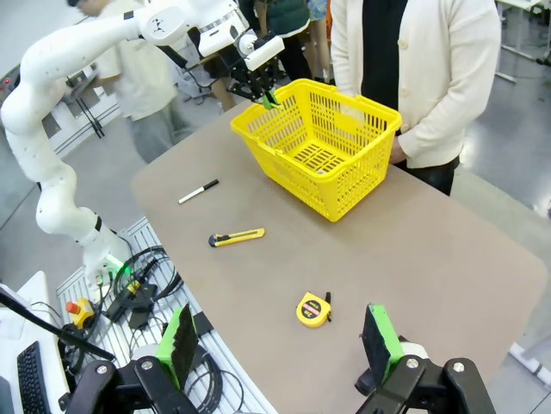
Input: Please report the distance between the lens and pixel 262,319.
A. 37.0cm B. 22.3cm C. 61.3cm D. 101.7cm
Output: C
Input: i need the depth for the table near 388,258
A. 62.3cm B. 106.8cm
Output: A
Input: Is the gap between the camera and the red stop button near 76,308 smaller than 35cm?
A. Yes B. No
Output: B
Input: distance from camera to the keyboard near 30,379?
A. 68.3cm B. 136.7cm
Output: A
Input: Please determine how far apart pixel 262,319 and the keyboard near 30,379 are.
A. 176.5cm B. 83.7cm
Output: B
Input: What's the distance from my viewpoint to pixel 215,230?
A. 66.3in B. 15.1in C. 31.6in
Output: C
